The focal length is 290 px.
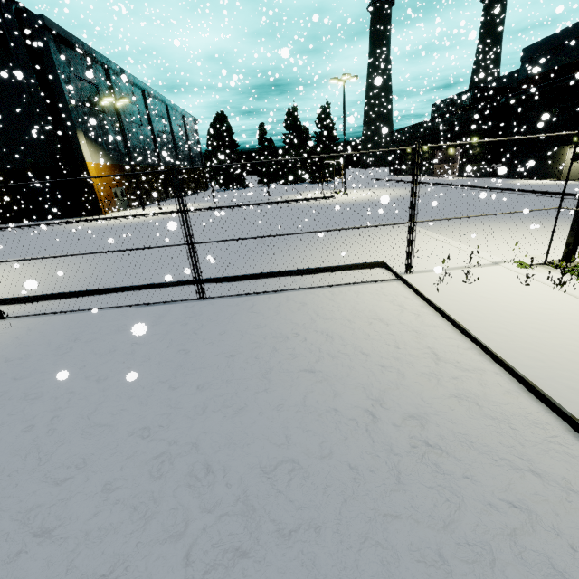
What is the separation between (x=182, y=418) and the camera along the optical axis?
3.69 metres

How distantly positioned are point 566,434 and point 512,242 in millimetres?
8761

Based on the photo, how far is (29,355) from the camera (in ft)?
17.9

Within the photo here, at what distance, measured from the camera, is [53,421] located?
3842 mm

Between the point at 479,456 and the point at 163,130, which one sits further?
the point at 163,130

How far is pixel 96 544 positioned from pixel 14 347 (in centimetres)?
520

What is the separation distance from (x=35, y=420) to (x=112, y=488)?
191 cm

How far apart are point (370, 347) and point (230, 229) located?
13.9 meters

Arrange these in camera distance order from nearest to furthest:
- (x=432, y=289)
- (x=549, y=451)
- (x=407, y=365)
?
(x=549, y=451) < (x=407, y=365) < (x=432, y=289)

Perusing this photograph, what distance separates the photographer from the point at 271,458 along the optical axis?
121 inches

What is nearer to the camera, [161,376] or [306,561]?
[306,561]

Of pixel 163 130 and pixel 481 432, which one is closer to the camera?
pixel 481 432

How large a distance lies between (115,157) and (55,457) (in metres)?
38.8

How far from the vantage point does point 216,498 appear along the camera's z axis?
107 inches

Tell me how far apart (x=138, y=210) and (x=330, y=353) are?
32831 mm

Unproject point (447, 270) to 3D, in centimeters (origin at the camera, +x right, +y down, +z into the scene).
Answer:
(394, -46, 722)

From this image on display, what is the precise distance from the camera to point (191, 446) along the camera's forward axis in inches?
129

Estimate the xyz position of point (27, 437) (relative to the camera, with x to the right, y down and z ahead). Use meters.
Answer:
(-3.27, 1.85, 3.61)

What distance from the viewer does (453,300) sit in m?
5.69

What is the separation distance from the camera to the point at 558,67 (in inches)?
925

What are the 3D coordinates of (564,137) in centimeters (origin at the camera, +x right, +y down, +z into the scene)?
(2239, -1239, 2353)

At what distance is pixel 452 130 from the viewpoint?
3722 centimetres

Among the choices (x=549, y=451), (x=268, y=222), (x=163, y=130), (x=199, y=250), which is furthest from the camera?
(x=163, y=130)
